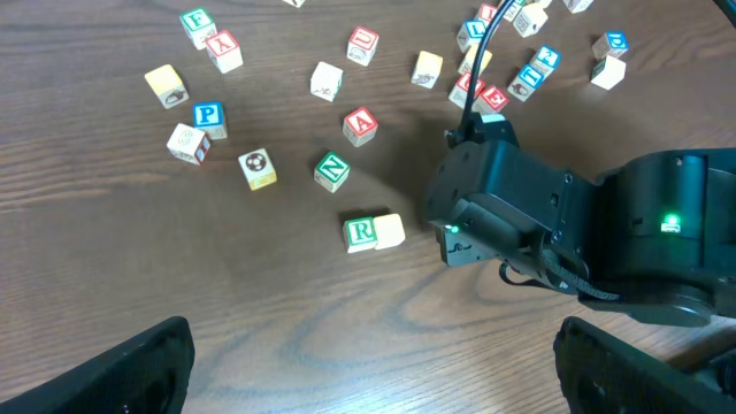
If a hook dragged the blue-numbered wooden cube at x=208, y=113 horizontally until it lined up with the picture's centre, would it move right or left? right
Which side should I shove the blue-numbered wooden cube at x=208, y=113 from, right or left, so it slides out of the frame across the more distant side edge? left
